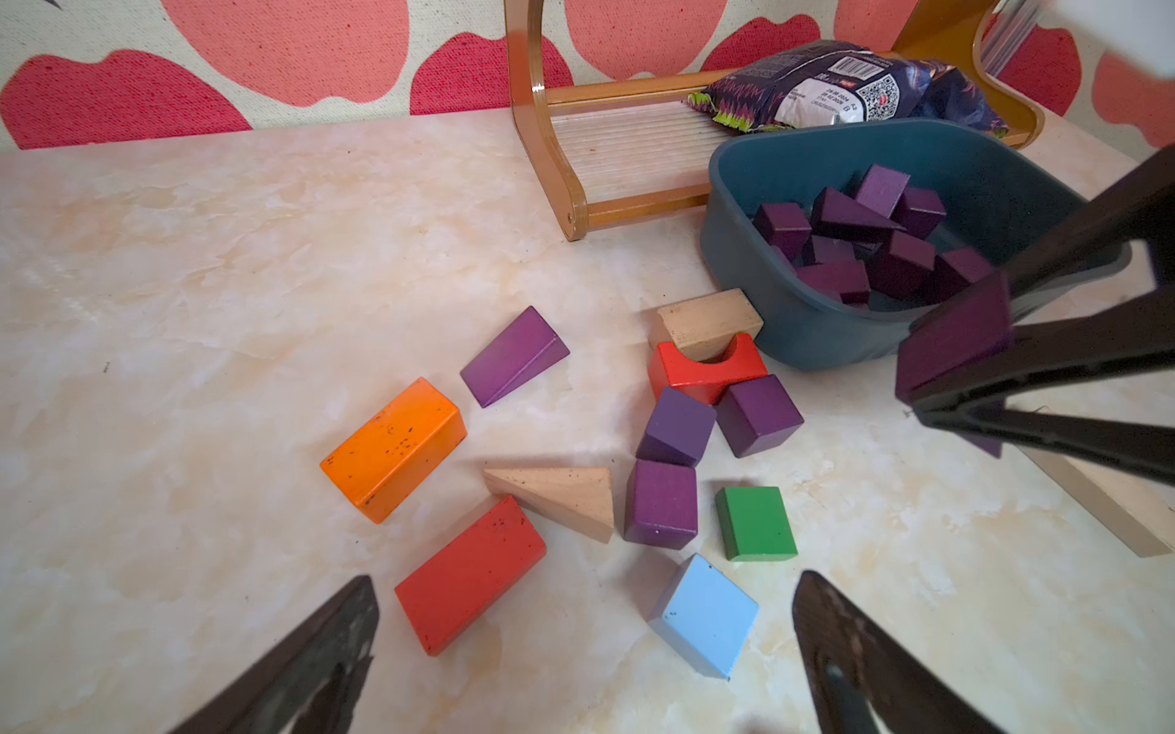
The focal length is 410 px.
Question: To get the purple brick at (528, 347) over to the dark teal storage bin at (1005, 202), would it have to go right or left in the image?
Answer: Right

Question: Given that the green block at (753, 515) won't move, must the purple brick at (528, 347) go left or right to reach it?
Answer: Right

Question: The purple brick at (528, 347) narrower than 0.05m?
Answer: Yes

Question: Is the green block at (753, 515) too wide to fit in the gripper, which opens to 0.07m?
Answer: No

